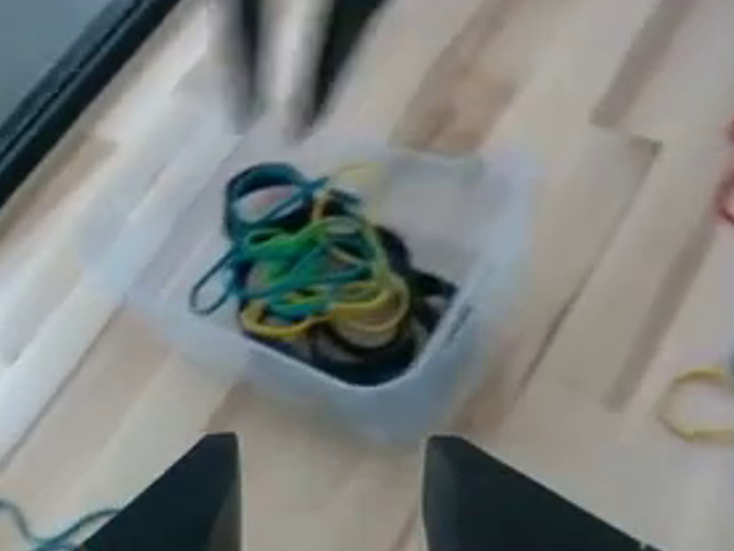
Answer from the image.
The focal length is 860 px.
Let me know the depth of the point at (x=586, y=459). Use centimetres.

Depth: 39.2 centimetres.

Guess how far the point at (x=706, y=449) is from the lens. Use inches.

It's 15.2 inches away.

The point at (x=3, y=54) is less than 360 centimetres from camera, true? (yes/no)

yes

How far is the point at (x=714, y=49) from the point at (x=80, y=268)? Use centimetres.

Looks like 38.6 centimetres.

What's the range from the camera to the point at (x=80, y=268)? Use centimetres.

51.2 centimetres.

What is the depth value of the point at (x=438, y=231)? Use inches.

Depth: 18.8 inches.

